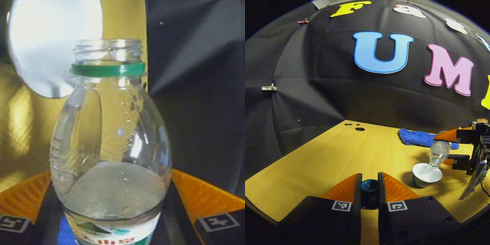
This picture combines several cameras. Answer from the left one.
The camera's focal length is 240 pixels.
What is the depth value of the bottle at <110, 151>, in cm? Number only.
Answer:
10.4
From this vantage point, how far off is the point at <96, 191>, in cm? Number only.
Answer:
10.9
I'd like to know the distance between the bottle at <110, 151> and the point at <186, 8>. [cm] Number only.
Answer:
61.1
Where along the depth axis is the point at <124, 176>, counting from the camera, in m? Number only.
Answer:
0.108
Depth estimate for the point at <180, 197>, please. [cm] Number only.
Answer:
11.5
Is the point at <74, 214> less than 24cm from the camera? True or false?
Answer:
true
